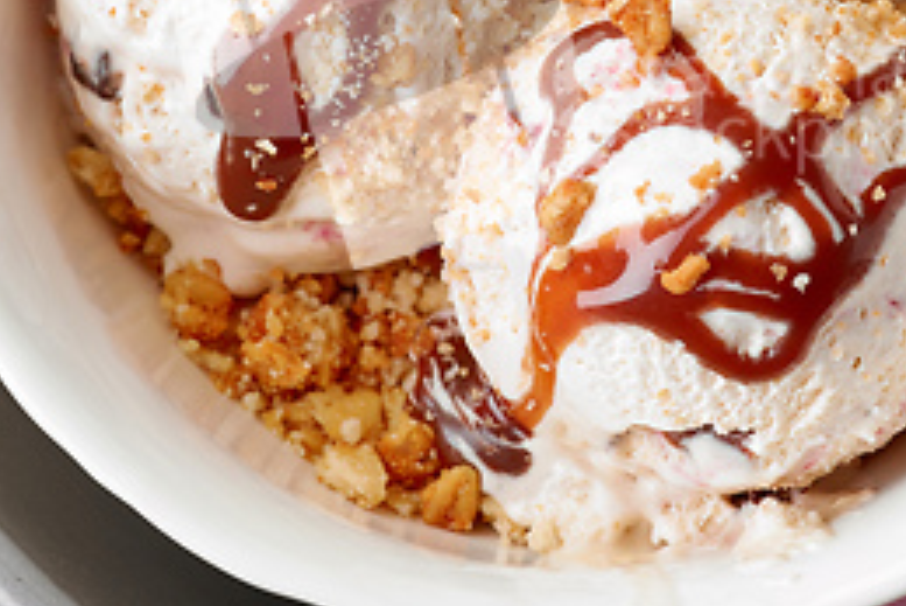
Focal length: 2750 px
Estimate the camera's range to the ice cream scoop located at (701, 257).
240 millimeters
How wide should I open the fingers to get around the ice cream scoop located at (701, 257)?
47 millimeters
